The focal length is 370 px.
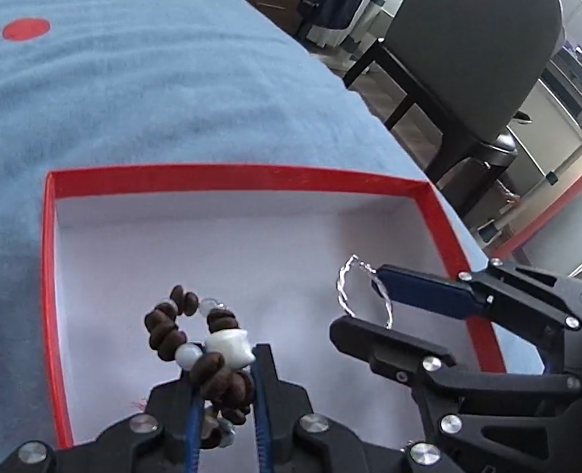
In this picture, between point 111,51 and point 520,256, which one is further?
point 520,256

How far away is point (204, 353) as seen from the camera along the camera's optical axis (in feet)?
0.315

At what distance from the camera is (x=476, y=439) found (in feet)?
0.288

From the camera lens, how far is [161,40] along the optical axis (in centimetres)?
25.8

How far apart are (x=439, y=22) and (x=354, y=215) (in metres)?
0.787

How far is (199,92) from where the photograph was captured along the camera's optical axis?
0.231 metres

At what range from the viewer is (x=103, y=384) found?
0.115 metres

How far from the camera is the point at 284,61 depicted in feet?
1.073

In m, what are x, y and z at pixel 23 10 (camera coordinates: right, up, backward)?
(-0.235, 0.221, -0.222)

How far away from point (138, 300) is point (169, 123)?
115 millimetres

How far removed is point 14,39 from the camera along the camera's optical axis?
194mm

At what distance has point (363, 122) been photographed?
0.329 meters

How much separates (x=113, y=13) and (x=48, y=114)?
17.4 centimetres

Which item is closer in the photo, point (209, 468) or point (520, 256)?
point (209, 468)

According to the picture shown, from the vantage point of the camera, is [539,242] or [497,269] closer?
[497,269]

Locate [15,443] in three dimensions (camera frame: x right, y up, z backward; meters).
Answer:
(-0.094, -0.073, -0.085)

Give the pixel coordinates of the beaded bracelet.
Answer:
(196, 340)

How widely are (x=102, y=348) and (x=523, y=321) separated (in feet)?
0.618
